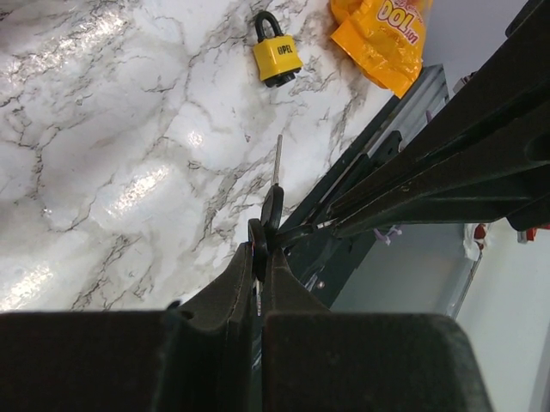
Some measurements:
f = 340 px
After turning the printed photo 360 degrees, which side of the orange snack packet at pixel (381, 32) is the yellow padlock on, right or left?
left
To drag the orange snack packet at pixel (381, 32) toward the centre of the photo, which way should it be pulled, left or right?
left
